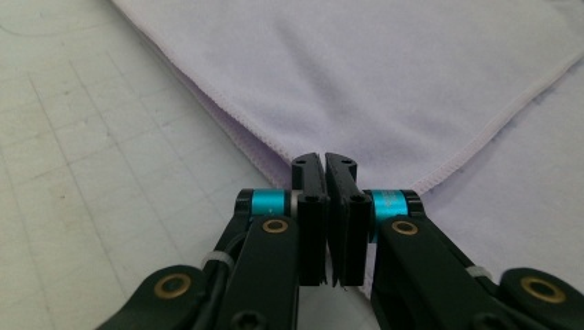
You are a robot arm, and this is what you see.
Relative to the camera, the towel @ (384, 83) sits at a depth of 17.7cm.
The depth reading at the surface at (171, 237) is 11.0cm.
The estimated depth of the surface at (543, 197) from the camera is 13.8cm.
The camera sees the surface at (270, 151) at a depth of 12.7cm.
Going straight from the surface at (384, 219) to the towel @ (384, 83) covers 11.9cm.
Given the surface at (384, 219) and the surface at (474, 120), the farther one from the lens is the surface at (474, 120).
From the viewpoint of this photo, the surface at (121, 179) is 12.3cm away.
